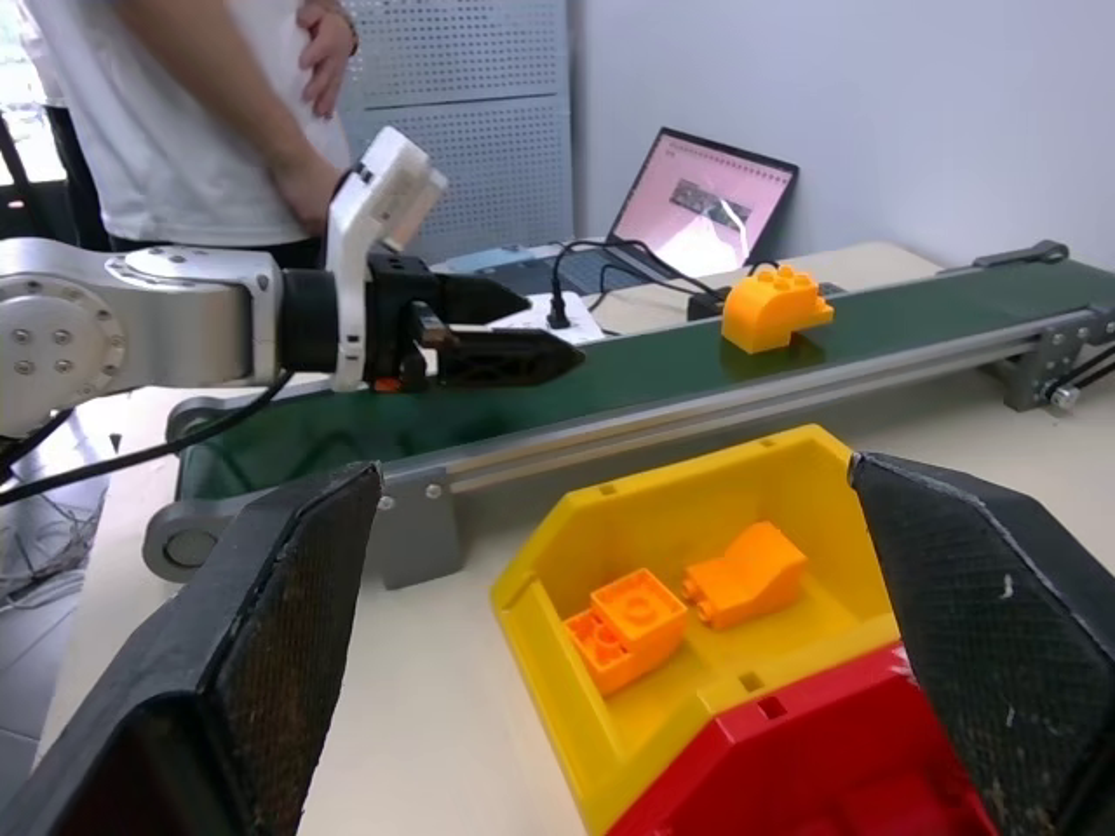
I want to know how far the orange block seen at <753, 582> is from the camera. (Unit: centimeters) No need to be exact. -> 32
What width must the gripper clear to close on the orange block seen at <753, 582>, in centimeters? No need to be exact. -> 3
